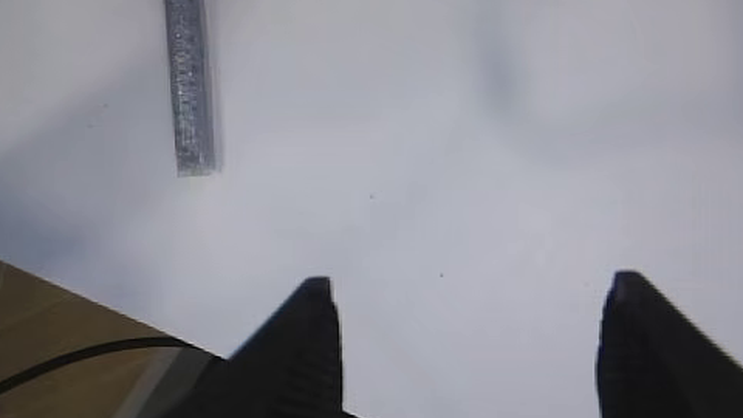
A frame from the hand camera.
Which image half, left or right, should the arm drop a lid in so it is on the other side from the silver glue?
Right
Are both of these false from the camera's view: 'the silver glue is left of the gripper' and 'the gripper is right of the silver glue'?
No
